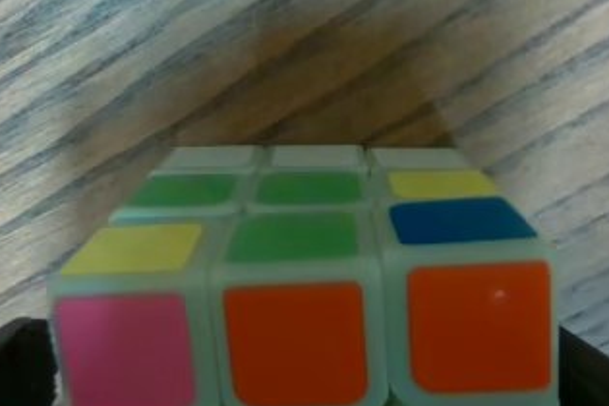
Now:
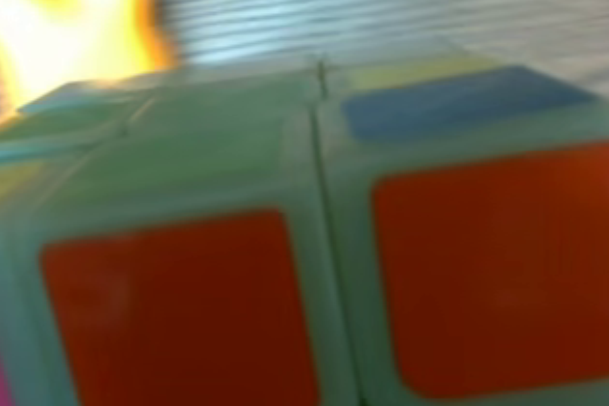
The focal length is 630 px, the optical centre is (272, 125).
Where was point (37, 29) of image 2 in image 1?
out of view
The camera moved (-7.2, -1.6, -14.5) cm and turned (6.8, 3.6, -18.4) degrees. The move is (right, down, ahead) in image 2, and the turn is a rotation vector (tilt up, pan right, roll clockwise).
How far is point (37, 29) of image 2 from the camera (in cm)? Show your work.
In image 1: out of view, so can't triangulate
Depth ≈ 20.6 cm
